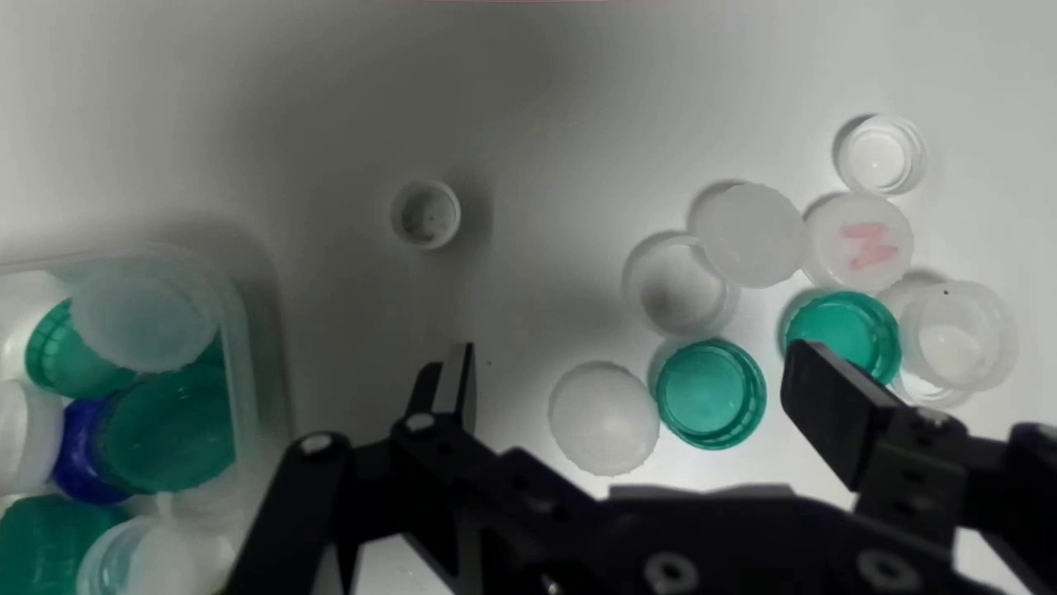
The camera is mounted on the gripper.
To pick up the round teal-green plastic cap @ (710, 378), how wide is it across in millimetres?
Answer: 42 mm
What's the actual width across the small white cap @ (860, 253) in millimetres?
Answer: 38 mm
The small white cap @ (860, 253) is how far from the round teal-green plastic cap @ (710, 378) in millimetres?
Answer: 74 mm
